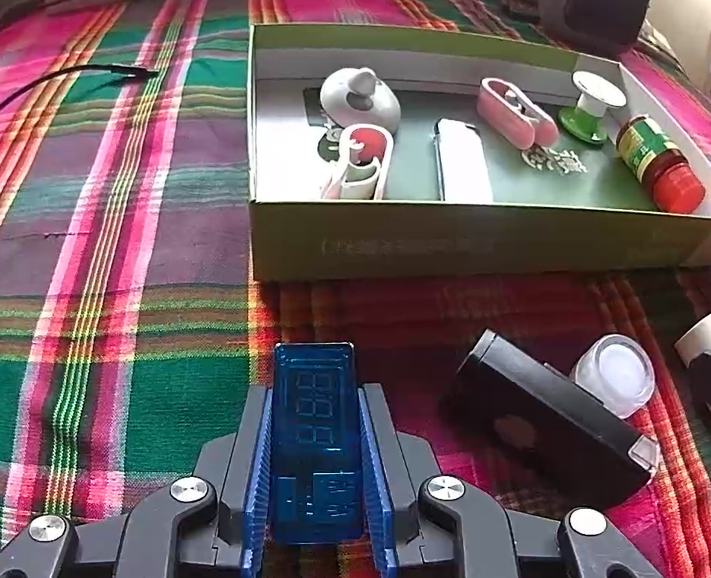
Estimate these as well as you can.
### Tell me the distance between the point at x=85, y=398 and the point at x=259, y=7. I need it in centimetres.
The distance is about 32.6 cm.

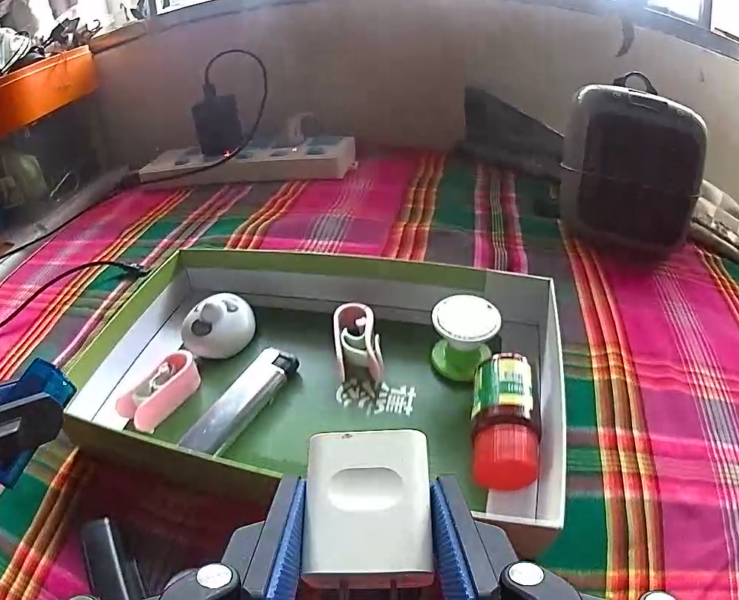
### Tell me the distance between the point at x=582, y=198 and the point at x=643, y=374. I need it in centimetres.
The distance is about 15.7 cm.

